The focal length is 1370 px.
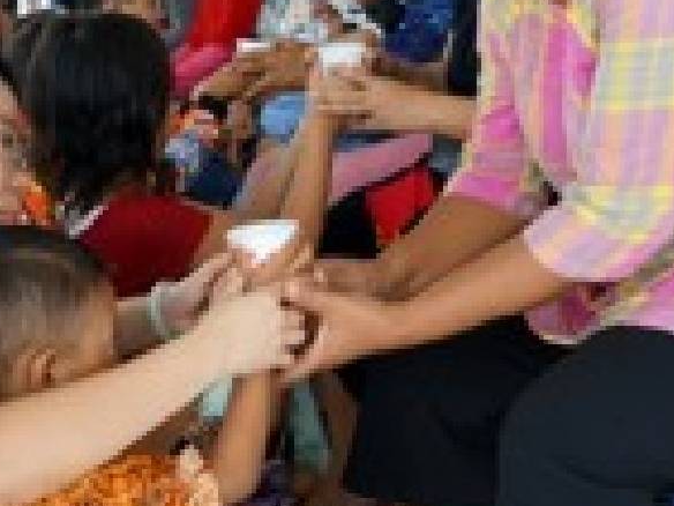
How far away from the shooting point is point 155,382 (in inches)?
47.8

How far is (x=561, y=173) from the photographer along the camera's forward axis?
156 cm

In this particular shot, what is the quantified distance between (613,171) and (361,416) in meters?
0.58

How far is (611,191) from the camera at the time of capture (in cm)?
128

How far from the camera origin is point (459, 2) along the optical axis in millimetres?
2206

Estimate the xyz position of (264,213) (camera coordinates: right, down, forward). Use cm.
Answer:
(-11, -6, 210)

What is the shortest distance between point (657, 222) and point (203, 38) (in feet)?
8.64

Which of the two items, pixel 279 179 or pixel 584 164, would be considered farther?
pixel 279 179

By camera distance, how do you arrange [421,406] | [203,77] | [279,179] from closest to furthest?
[421,406] < [279,179] < [203,77]

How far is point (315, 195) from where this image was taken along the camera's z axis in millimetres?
1965

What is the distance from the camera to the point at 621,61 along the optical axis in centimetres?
126

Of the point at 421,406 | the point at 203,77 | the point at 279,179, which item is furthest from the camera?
the point at 203,77

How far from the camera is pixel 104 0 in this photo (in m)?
3.08

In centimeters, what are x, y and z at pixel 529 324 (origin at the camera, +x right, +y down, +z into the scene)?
(23, 9, 166)

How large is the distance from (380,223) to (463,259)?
1.76 feet

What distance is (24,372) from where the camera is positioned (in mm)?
1362

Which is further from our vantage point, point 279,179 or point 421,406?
point 279,179

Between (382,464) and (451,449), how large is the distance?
103mm

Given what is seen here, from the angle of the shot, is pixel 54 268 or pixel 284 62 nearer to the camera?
pixel 54 268

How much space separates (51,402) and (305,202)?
0.84 metres

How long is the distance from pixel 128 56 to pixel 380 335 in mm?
699

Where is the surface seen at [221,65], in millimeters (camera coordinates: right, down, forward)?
(-290, -468, 3396)

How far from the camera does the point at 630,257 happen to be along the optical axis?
4.28 ft
